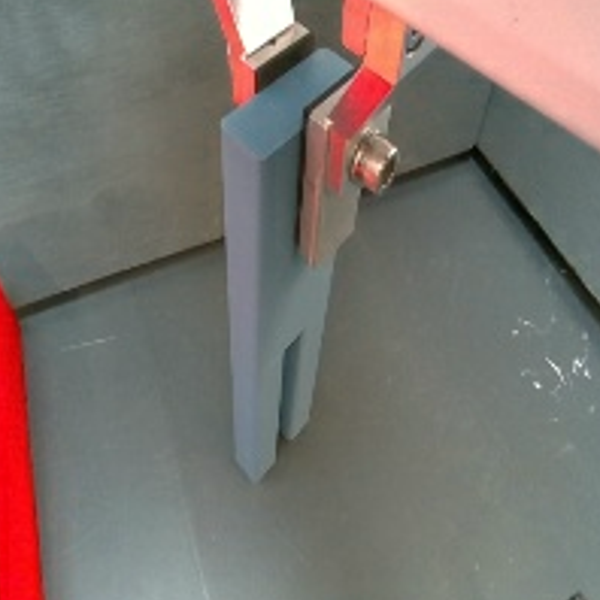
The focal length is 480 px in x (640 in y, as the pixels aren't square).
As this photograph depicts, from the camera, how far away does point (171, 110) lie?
275 mm

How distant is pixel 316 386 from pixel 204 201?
10.9 centimetres

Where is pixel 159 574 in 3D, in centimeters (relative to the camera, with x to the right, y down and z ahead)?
(-6.3, 9.2, 20.5)

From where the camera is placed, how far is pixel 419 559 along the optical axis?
21.8 cm

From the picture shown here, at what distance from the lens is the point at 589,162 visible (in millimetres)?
306

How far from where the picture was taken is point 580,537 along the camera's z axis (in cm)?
22.8

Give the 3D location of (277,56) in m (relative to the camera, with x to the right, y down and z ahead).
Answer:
(-0.007, -0.052, 0.134)

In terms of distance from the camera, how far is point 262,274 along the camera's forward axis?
0.14 metres

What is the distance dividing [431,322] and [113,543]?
193mm

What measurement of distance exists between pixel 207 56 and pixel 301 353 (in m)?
0.16

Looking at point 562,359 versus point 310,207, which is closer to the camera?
point 310,207

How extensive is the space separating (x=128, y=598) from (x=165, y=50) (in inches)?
8.58

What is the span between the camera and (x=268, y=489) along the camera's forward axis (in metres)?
0.23

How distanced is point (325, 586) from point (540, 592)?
0.10 m

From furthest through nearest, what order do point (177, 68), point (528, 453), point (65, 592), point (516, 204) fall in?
point (516, 204)
point (177, 68)
point (528, 453)
point (65, 592)

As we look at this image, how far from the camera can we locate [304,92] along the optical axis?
13.0 cm

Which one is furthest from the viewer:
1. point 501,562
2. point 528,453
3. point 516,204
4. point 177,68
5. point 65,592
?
point 516,204

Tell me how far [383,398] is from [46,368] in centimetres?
18.3

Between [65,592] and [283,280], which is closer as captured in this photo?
[283,280]

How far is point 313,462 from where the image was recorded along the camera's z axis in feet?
0.78

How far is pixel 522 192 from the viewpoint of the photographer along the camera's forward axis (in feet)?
1.08

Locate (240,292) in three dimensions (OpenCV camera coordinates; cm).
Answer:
(-1.9, -0.2, 15.2)

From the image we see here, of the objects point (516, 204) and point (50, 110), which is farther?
point (516, 204)
